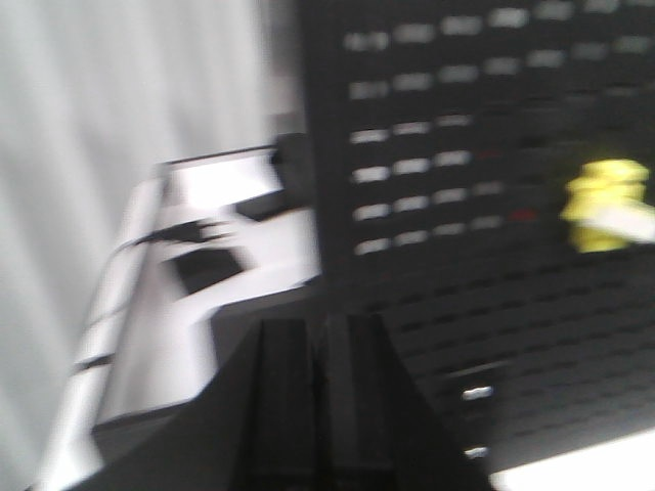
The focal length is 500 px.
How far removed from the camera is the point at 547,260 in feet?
0.753

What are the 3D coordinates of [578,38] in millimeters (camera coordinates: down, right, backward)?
(-66, 95, -183)

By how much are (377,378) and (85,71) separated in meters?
0.924

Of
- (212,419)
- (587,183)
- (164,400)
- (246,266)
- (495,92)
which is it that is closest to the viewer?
(212,419)

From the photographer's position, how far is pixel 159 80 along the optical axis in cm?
88.0

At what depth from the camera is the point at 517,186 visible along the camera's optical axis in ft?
0.682

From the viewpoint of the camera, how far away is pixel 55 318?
1022 millimetres

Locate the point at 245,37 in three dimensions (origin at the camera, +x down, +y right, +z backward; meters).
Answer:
(-0.326, -0.123, -0.891)

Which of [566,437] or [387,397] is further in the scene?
[566,437]

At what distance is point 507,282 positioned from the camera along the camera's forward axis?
9.12 inches

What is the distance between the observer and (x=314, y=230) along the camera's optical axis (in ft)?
0.653

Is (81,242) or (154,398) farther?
(81,242)

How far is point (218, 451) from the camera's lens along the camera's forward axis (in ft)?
0.212

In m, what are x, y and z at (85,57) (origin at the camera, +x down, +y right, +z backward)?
(-0.278, -0.387, -0.859)

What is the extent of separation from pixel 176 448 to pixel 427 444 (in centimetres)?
3.4

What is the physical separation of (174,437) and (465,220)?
0.546 feet

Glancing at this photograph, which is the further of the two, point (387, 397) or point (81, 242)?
point (81, 242)

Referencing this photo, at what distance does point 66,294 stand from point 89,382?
0.788 m

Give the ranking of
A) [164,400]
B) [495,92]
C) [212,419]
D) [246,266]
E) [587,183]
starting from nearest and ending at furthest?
1. [212,419]
2. [495,92]
3. [587,183]
4. [164,400]
5. [246,266]

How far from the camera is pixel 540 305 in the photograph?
242 mm

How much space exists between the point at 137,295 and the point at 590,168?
0.357m

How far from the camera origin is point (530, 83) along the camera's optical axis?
0.188m

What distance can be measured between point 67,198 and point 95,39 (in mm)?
283
